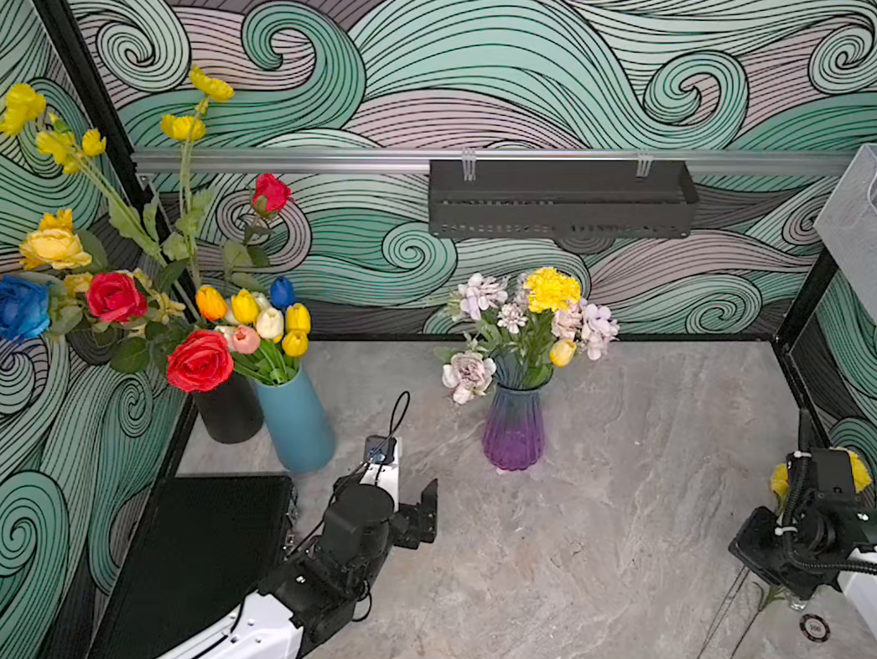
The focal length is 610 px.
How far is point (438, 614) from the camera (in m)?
0.88
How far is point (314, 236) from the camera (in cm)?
111.1
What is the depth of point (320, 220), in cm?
108.0
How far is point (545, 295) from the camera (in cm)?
78.1
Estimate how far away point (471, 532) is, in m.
0.96
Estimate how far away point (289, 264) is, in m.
1.15
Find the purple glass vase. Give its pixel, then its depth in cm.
(511, 444), 99.1 cm
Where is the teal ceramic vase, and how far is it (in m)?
(301, 427), 0.951 m
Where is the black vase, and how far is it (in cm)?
(238, 414), 104.4 cm
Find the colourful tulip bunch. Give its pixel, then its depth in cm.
(267, 332), 77.2 cm
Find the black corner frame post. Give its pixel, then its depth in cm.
(799, 312), 121.4 cm
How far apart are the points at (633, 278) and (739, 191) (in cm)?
23.7
